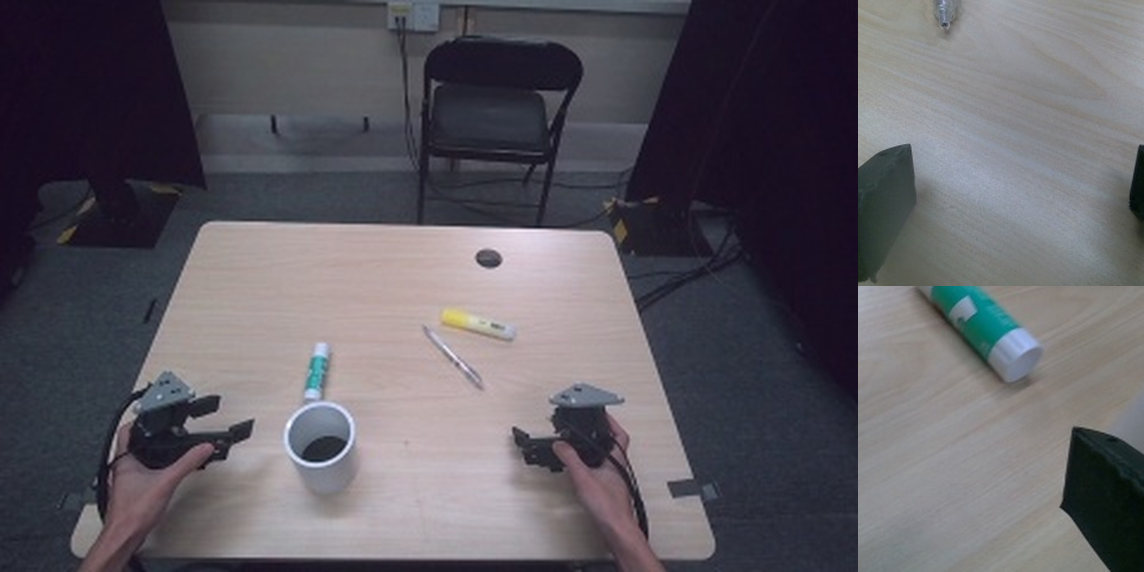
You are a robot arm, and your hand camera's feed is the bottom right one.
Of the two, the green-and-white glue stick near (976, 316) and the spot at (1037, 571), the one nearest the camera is the spot at (1037, 571).
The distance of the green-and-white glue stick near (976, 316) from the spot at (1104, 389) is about 0.085 m.
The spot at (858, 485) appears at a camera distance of 0.145 m.
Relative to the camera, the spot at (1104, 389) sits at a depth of 0.226 m.
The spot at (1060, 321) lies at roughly 0.251 m from the camera.
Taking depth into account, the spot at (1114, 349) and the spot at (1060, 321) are 0.037 m apart.
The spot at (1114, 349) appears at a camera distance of 0.251 m.
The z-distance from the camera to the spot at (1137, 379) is 0.240 m.
